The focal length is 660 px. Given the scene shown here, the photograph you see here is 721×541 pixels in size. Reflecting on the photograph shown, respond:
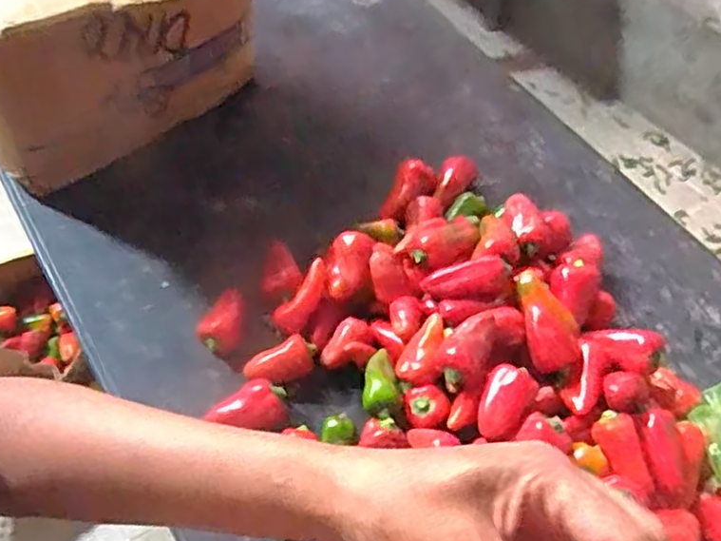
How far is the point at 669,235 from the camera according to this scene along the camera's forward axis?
89.7 cm

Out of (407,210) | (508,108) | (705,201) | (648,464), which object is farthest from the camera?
(705,201)

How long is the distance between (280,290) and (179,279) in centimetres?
15.0

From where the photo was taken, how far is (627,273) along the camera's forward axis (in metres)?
0.862

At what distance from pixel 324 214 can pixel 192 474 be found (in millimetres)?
657

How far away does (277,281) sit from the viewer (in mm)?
789

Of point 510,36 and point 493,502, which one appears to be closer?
point 493,502

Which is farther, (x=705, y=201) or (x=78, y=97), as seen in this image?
(x=705, y=201)

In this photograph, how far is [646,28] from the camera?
2088mm

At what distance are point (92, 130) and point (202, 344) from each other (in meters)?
0.324

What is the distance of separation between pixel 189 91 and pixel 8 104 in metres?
0.232

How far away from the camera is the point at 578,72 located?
2.233 metres

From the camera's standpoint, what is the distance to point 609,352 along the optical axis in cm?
71.3

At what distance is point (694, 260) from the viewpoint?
34.46 inches

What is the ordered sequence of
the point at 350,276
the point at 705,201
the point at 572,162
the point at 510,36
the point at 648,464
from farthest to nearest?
the point at 510,36 > the point at 705,201 > the point at 572,162 > the point at 350,276 > the point at 648,464

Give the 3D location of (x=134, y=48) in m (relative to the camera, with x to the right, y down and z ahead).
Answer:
(-0.278, -0.265, 0.817)

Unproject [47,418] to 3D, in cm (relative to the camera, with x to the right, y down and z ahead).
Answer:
(-16.0, 7.6, 31.9)

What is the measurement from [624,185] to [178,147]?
609mm

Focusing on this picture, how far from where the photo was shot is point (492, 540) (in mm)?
236

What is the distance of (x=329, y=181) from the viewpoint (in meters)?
0.951

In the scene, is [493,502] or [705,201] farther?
[705,201]

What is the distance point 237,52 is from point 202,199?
0.681ft

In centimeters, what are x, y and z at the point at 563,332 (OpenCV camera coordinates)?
(20.4, 6.7, 69.1)
